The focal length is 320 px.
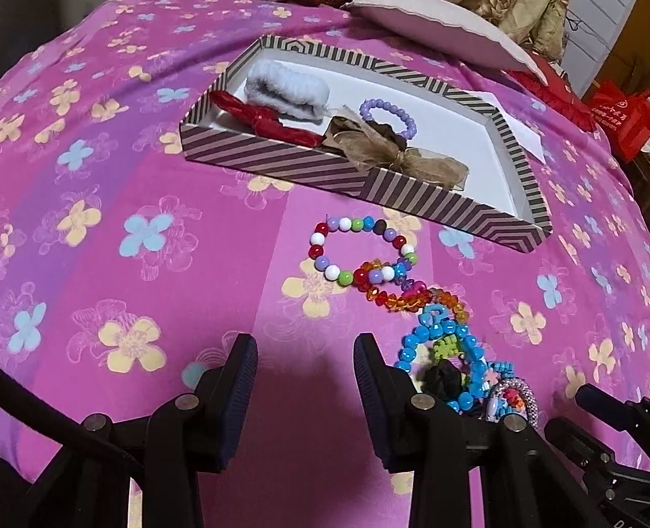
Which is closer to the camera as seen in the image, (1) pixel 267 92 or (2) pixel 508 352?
(2) pixel 508 352

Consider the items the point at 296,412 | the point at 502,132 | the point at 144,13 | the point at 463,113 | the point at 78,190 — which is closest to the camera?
the point at 296,412

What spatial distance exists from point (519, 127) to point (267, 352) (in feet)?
1.543

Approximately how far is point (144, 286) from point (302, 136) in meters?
0.153

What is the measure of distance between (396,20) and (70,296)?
0.616 meters

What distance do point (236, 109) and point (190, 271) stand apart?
146 mm

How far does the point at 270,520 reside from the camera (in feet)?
0.406

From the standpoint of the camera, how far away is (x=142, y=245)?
18.7cm

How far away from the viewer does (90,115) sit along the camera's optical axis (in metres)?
0.237

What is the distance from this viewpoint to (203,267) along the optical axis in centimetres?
19.1

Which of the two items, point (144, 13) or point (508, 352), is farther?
point (144, 13)

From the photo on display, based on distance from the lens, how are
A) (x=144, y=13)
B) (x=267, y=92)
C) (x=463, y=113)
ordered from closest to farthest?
(x=267, y=92) < (x=463, y=113) < (x=144, y=13)

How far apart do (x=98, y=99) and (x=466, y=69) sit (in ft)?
1.998

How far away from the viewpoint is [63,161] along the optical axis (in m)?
0.205

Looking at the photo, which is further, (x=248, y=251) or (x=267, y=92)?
(x=267, y=92)

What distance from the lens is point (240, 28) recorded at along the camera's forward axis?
0.416 m

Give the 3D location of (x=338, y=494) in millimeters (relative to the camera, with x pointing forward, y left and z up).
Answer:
(139, -9, -125)

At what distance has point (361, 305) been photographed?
0.202 meters

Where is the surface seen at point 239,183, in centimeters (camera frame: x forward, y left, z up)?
(23.2, 6.6, 6.3)

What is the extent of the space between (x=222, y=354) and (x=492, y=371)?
0.175 metres

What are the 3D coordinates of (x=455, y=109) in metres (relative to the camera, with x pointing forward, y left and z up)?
(0.371, -0.183, 0.211)

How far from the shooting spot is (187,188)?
21.9cm

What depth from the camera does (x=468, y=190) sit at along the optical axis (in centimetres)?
29.0
